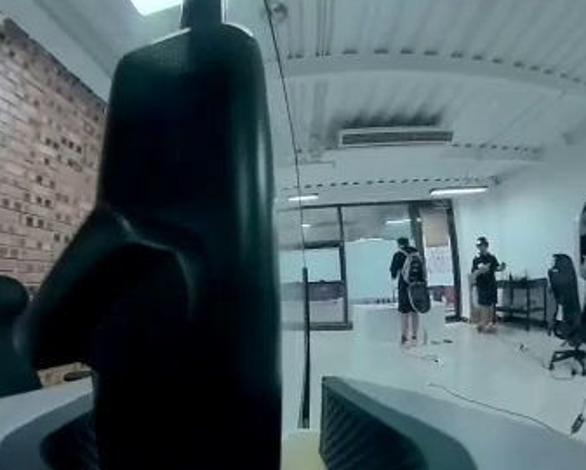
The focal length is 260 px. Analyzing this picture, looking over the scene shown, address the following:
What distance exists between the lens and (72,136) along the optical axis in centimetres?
113.1

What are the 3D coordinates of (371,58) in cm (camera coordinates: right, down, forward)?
(65.3, -135.8, 187.9)

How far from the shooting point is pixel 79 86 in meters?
1.157

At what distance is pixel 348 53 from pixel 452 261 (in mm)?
3849

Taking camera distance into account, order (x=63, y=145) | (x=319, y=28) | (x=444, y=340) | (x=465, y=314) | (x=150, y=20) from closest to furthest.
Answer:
(x=63, y=145) → (x=150, y=20) → (x=319, y=28) → (x=444, y=340) → (x=465, y=314)

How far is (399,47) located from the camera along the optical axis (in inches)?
72.54

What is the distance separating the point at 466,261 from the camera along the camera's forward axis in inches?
167.63

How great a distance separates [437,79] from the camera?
6.932ft

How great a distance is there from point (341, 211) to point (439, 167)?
1.697 m

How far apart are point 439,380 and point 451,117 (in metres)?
2.640

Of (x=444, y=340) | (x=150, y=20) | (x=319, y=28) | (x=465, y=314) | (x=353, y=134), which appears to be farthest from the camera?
(x=465, y=314)

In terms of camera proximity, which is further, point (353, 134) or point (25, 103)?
point (353, 134)

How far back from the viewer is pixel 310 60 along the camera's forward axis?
6.214 ft

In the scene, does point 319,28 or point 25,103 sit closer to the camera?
point 25,103

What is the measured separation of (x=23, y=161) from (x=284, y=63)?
1.890m

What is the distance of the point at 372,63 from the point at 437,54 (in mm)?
593

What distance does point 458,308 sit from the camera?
4.242 metres

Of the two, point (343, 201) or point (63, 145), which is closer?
point (63, 145)

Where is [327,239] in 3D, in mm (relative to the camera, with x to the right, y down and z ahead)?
(595, 71, 4541)

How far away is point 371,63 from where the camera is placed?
1.871m

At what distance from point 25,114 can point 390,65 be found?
7.828 ft

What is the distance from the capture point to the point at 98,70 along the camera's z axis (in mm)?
1320

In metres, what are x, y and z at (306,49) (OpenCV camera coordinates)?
(0.160, -1.410, 1.830)
